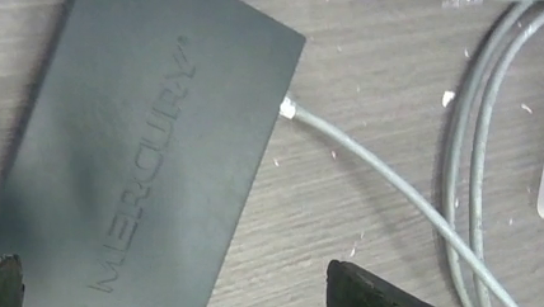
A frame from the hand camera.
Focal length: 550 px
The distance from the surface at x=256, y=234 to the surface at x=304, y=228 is 29 mm.
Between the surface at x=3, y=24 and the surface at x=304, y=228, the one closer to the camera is the surface at x=3, y=24.
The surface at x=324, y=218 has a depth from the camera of 297 mm.
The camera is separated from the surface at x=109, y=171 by 211 mm.
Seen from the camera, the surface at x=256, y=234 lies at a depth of 276 mm.
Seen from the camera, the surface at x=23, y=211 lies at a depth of 195 mm.
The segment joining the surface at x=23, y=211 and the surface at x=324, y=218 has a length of 158 mm.
